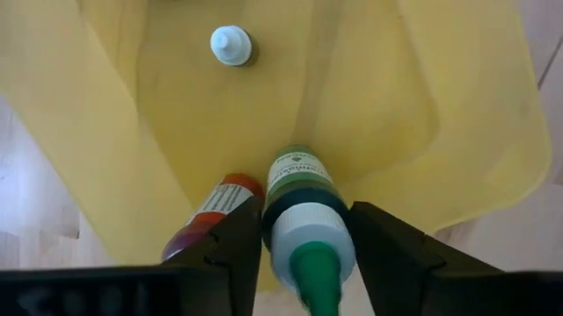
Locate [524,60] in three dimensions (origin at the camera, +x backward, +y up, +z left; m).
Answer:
(-0.158, 0.057, -0.135)

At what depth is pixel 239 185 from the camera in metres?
0.165

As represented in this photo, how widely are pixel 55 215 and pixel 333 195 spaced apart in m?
0.206

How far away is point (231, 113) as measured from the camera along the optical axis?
175mm

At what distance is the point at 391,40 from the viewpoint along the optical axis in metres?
0.159

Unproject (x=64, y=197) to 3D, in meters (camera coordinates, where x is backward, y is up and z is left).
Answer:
(-0.196, -0.026, 0.153)

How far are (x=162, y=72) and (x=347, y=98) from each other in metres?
0.112

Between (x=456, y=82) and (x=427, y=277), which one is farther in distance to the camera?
(x=456, y=82)

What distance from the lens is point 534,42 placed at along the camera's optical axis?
0.156m

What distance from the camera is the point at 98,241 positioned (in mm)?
204

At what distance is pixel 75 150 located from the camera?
132mm

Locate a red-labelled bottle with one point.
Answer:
[214,215]

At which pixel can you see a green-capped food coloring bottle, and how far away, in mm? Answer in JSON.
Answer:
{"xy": [304, 215], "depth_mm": 90}

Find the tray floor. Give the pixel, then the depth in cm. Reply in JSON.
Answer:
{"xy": [378, 96], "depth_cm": 16.8}

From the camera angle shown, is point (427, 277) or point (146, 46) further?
point (146, 46)

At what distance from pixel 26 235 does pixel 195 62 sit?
18.0 centimetres

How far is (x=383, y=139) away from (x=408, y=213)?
5.4 cm

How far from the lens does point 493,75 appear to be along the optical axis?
0.529 feet

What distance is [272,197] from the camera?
10.8 centimetres

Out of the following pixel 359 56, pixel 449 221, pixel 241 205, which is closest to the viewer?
pixel 241 205
